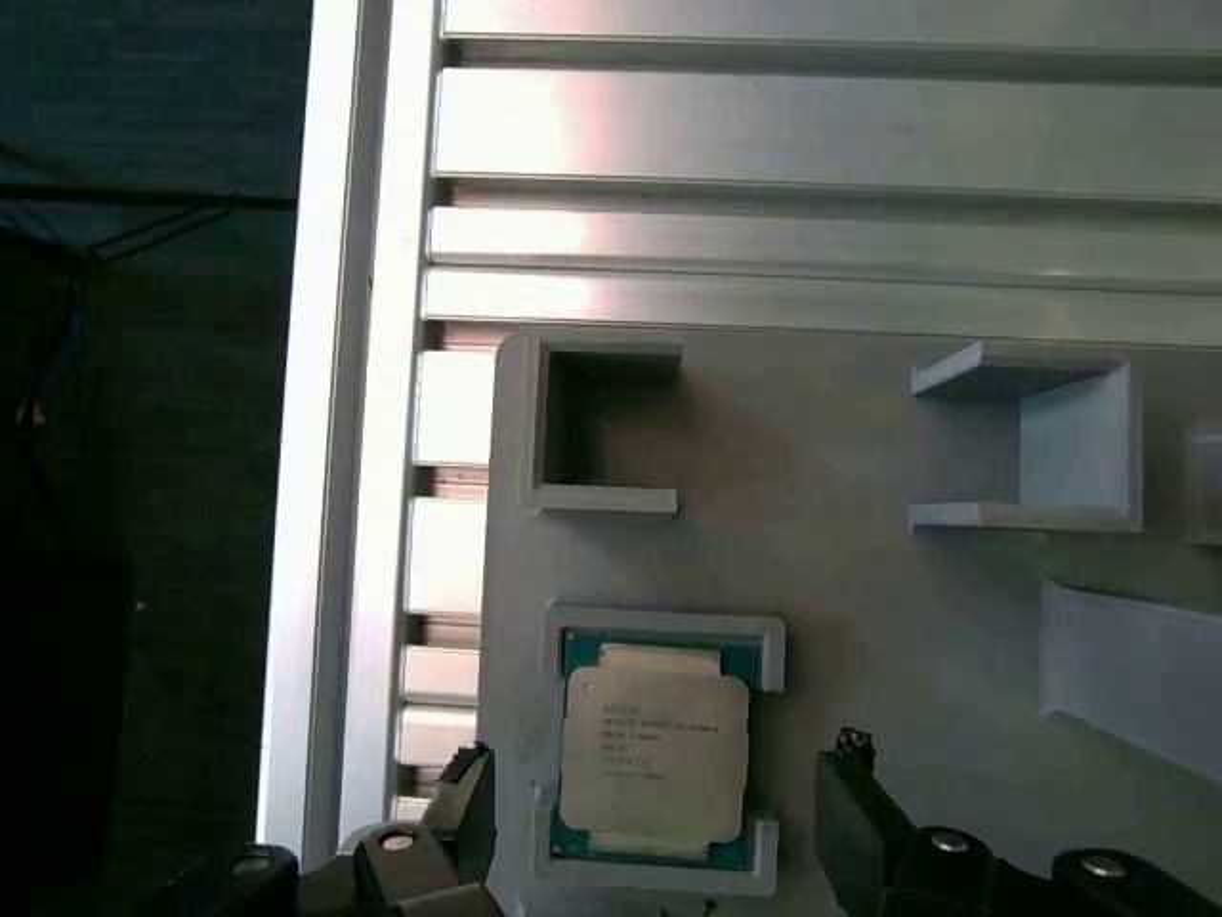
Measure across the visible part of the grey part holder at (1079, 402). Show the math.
Physical size ≈ 3.8 cm
Opposite edges: (1026, 529), (1028, 345)
Apparent size = √((1028 − 1026)² + (529 − 345)²) = 184 px
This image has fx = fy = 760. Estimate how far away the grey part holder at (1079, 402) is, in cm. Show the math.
Depth = focal length × physical size / apparent size = 760 × 3.8 / 184 = 15.7 cm
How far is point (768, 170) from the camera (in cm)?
20.3
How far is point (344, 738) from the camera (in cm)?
20.2
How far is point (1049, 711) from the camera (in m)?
0.186
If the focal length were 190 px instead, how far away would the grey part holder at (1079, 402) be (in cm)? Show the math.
Depth = focal length × physical size / apparent size = 190 × 3.8 / 184 = 3.9 cm
